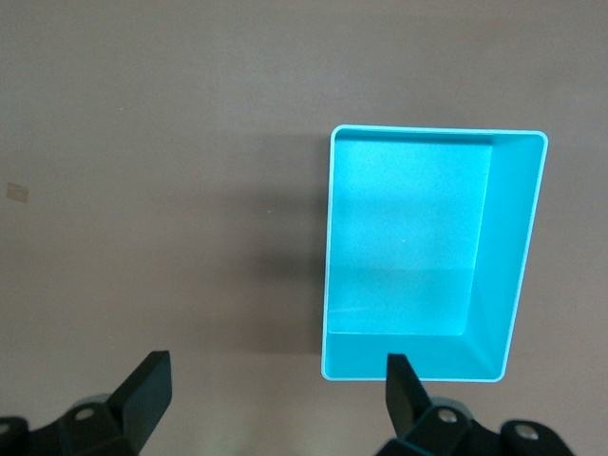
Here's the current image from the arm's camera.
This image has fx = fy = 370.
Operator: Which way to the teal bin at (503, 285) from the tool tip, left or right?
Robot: Right.
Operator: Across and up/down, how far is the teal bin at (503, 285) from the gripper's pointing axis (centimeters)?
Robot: Right: 26.9 cm, then down: 4.9 cm.
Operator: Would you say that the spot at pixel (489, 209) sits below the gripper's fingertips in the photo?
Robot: No.
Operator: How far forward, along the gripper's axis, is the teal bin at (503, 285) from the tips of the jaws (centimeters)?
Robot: 30.4 cm.
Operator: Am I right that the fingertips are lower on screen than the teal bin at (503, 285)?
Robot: Yes.
